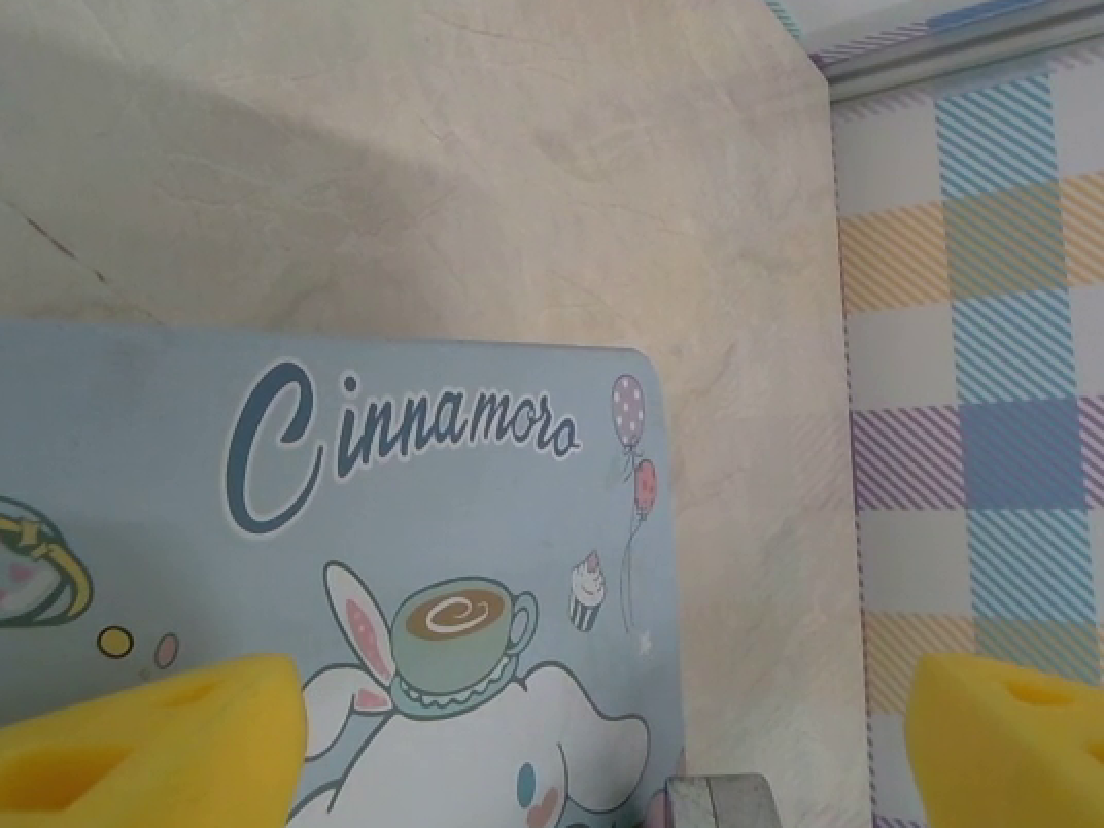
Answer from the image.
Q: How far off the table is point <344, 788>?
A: 75 millimeters
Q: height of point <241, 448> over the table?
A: 76 millimeters
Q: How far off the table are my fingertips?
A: 120 millimeters
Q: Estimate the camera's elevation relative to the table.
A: 170 millimeters
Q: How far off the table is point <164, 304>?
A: 0 millimeters
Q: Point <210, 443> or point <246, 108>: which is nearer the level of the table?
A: Point <246, 108>
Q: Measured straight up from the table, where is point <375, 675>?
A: 76 millimeters
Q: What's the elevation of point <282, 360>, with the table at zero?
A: 76 millimeters
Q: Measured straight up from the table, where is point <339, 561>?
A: 76 millimeters
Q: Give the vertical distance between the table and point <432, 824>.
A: 75 millimeters
